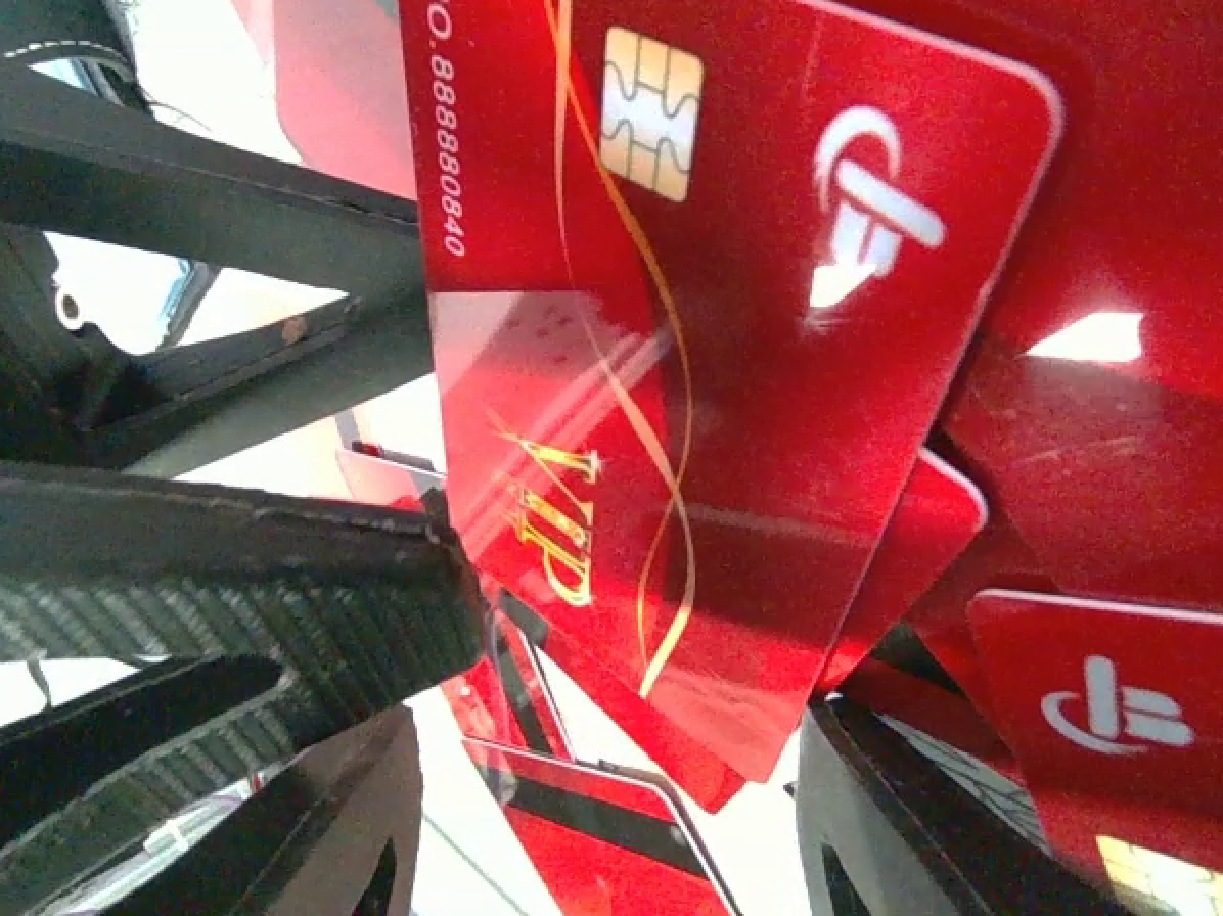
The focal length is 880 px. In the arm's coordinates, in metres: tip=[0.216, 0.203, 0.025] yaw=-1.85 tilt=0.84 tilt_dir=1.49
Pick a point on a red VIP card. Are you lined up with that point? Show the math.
Red VIP card: pixel (733, 164)
Spot straight below the gripper: (687, 692)
Offset right in the picture ~ 0.005 m
Offset up in the picture ~ 0.063 m
Picture right, in the arm's axes = (cos(yaw), sin(yaw)) = (cos(-1.85), sin(-1.85)) = (-0.276, -0.961)
Picture up, in the arm's axes = (-sin(yaw), cos(yaw)) = (0.961, -0.276)
Move = offset right * picture right + offset up * picture up = 0.005 * (-0.276, -0.961) + 0.063 * (0.961, -0.276) = (0.059, -0.022) m
Target = tip + move = (0.216, 0.203) + (0.059, -0.022) = (0.275, 0.181) m
Length of the move = sqrt(0.059**2 + (-0.022)**2) = 0.063 m
Lined up (within 0.02 m)? 0.063 >= 0.02, so no
